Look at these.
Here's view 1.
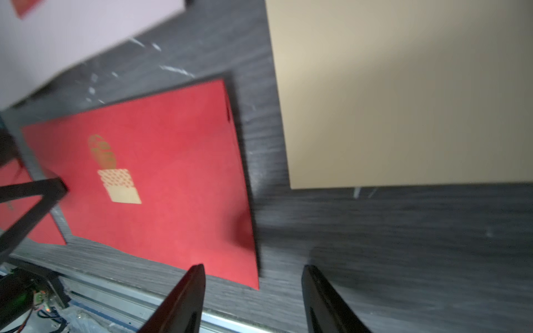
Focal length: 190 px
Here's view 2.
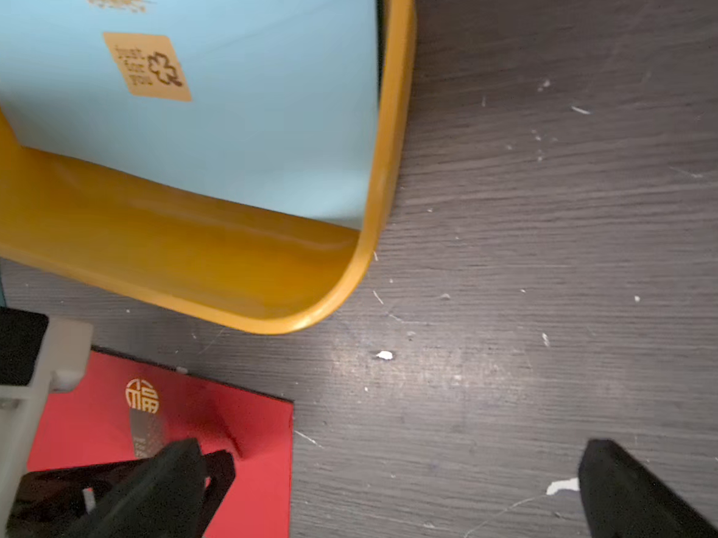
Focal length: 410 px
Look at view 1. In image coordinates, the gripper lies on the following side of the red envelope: right.
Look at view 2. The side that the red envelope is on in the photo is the left.
